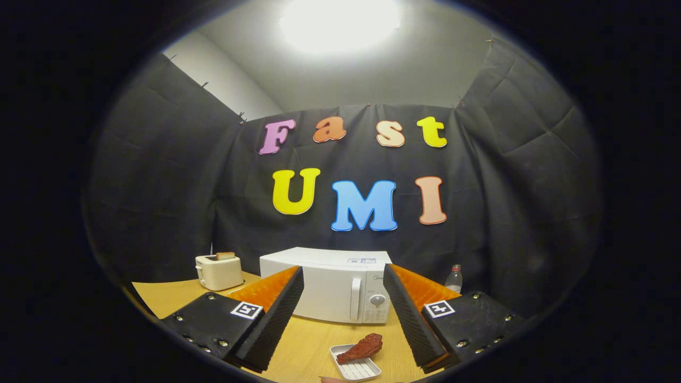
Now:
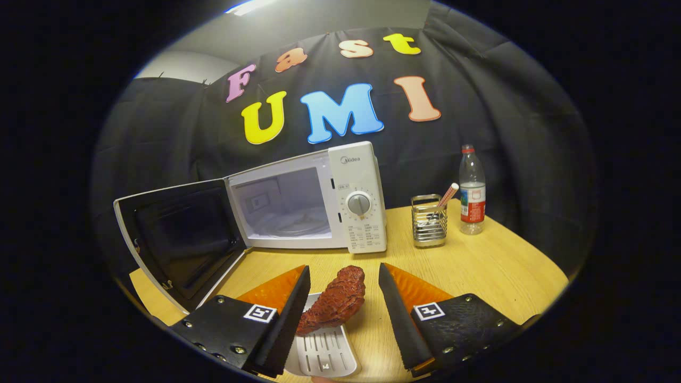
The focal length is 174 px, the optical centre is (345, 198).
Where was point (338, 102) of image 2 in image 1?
[364, 197]
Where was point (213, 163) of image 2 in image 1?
[234, 211]
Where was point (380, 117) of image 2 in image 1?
[396, 217]
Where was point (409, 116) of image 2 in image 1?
[420, 219]
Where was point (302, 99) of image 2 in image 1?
[334, 185]
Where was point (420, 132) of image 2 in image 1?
[425, 233]
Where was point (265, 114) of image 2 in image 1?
[297, 186]
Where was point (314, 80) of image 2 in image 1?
[347, 165]
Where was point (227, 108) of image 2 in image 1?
[259, 161]
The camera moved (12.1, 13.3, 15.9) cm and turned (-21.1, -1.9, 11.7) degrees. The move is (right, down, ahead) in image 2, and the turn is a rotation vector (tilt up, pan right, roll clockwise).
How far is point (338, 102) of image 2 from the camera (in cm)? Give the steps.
In image 1: (364, 197)
Lens distortion: too large to triangulate
Depth by eye: about 66.6 cm
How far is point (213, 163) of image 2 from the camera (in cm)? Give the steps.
In image 1: (234, 211)
Lens distortion: too large to triangulate
Depth by eye: about 82.3 cm
